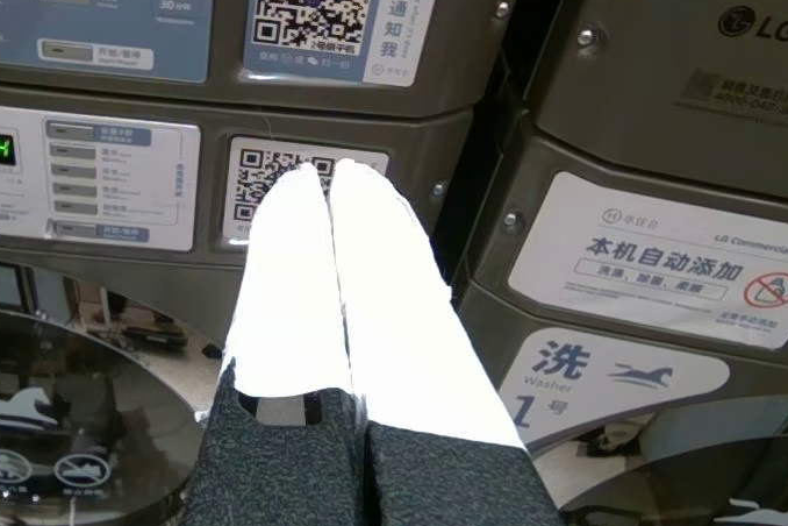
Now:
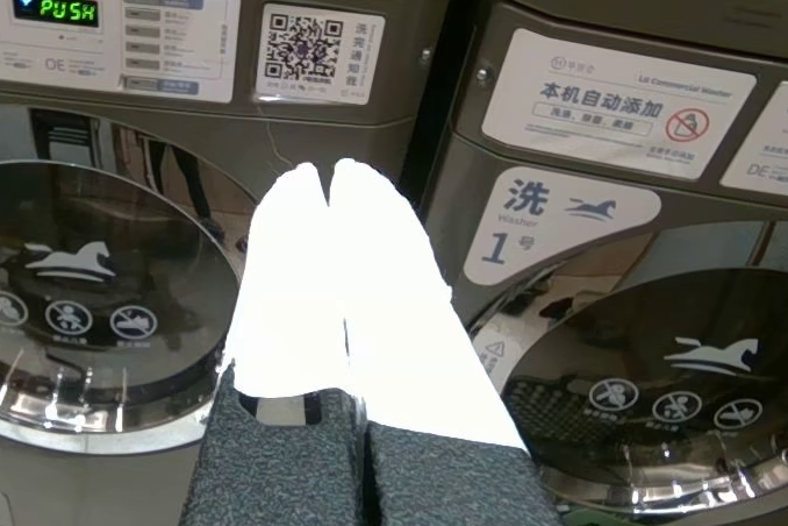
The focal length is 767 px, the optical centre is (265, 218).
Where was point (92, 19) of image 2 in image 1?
[7, 155]
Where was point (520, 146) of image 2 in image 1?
[556, 305]
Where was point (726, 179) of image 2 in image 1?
out of view
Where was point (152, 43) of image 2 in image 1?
[87, 184]
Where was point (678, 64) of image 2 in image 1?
[768, 223]
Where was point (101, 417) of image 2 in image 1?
out of view
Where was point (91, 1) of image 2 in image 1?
[4, 135]
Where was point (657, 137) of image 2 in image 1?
[732, 302]
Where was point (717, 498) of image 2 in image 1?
out of view
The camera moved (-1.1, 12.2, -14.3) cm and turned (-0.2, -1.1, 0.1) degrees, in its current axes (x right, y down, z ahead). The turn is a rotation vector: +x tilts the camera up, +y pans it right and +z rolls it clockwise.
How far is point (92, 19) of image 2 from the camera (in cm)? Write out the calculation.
Match in image 1: (7, 155)
Lens distortion: small
Without the rotation = (7, 155) rotated by (0.2, 1.1, -0.1) degrees = (23, 153)
Disparity in y = 153 − 19 = 134 px
Pixels from centre = 153 − 218 = -65 px
Depth = (focal length × move down − pixels from centre × move ahead) ÷ disparity = (767 × 12.2 − (-65) × (-14.3)) ÷ 134 = (9357.4 − 929.5) ÷ 134 = 8427.9 ÷ 134 = 62.9 cm
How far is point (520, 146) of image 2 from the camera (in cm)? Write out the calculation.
Match in image 1: (556, 305)
Lens distortion: small
Without the rotation = (556, 305) rotated by (0.2, 1.1, -0.1) degrees = (573, 302)
Disparity in y = 302 − 146 = 156 px
Pixels from centre = 302 − 218 = 84 px
Depth = (focal length × move down − pixels from centre × move ahead) ÷ disparity = (767 × 12.2 − 84 × (-14.3)) ÷ 156 = (9357.4 − (-1201.2)) ÷ 156 = 10558.6 ÷ 156 = 67.7 cm
